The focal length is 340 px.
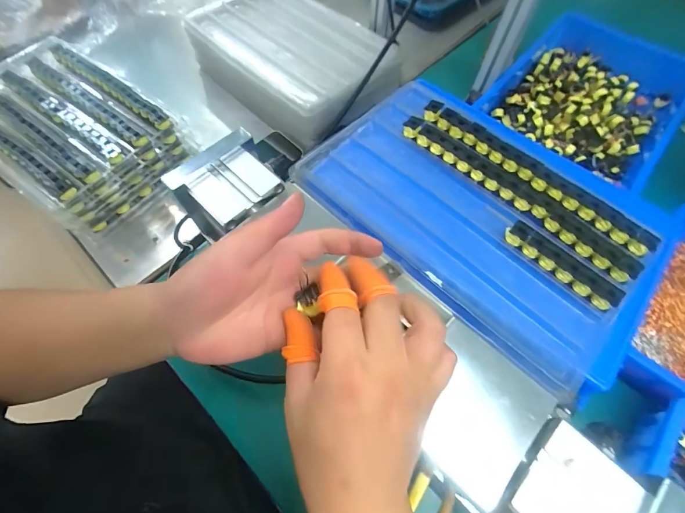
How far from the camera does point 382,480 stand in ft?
0.569

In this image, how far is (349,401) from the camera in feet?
0.567

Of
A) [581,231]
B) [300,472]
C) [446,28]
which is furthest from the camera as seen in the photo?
[446,28]

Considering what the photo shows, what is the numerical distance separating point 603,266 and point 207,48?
0.621 metres

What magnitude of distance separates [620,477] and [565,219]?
0.211m

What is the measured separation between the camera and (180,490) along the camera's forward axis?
27.3cm

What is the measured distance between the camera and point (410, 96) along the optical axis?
1.377ft

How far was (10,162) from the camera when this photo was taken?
431 mm

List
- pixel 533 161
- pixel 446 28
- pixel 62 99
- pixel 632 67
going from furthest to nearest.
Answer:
pixel 446 28, pixel 632 67, pixel 62 99, pixel 533 161

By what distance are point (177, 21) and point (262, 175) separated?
56.2 centimetres

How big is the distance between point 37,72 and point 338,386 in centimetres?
64.1

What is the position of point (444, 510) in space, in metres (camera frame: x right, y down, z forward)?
(0.086, 0.213, 0.282)

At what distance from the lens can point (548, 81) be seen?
570mm

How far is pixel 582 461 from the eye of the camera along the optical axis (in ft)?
0.758

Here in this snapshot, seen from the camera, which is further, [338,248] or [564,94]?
[564,94]

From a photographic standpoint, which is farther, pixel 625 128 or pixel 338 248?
pixel 625 128

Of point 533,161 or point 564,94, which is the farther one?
point 564,94

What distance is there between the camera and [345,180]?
0.365m

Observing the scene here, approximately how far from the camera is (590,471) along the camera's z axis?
0.229 metres

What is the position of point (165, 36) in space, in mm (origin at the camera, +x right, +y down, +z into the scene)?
(-386, -479, 732)

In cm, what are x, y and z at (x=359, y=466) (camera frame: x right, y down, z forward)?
(0.8, 10.6, 17.0)

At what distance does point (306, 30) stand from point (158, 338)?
55.2 cm

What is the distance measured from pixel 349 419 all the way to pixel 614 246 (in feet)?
0.996
